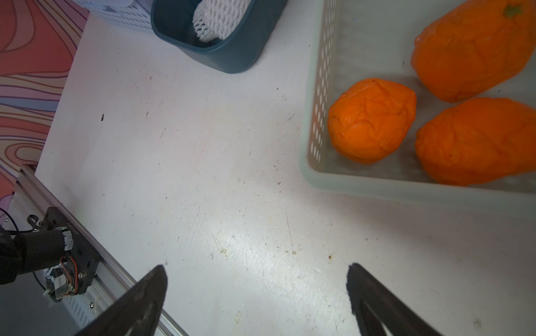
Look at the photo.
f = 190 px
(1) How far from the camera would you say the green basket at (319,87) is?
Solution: Around 0.154 m.
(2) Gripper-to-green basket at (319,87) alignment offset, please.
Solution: Just 0.048 m right and 0.074 m up.
